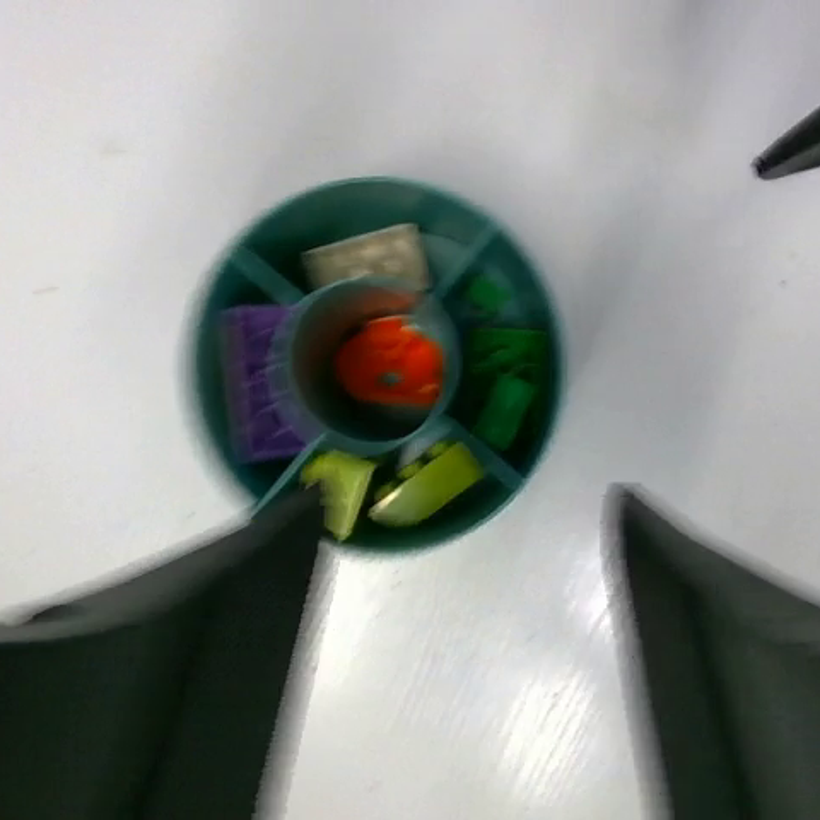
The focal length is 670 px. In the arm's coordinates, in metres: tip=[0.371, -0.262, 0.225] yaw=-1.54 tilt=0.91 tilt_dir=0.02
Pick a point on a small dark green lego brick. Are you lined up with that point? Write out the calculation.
Small dark green lego brick: pixel (509, 400)
Where the gripper would land, going straight down: (479, 467)
Error right in the image ~ 0.013 m
Error up in the image ~ 0.029 m
Image right, in the arm's axes = (cos(yaw), sin(yaw)) = (cos(-1.54), sin(-1.54)) = (0.031, -1.000)
Image up, in the arm's axes = (-sin(yaw), cos(yaw)) = (1.000, 0.031)
Move = error right * image right + error up * image up = 0.013 * (0.031, -1.000) + 0.029 * (1.000, 0.031) = (0.029, -0.012) m
Goal = tip + move = (0.371, -0.262) + (0.029, -0.012) = (0.400, -0.274) m
Distance to move = sqrt(0.029**2 + (-0.012)**2) = 0.031 m
Lined up (within 0.02 m)? 0.031 >= 0.02, so no
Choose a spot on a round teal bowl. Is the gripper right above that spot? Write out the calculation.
Round teal bowl: pixel (487, 289)
Where the gripper would land, going straight down: (479, 467)
Error right in the image ~ 0.003 m
Error up in the image ~ 0.082 m
Image right, in the arm's axes = (cos(yaw), sin(yaw)) = (cos(-1.54), sin(-1.54)) = (0.031, -1.000)
Image up, in the arm's axes = (-sin(yaw), cos(yaw)) = (1.000, 0.031)
Move = error right * image right + error up * image up = 0.003 * (0.031, -1.000) + 0.082 * (1.000, 0.031) = (0.082, 0.000) m
Goal = tip + move = (0.371, -0.262) + (0.082, 0.000) = (0.453, -0.262) m
Distance to move = sqrt(0.082**2 + 0.000**2) = 0.082 m
Lined up (within 0.02 m)? 0.082 >= 0.02, so no
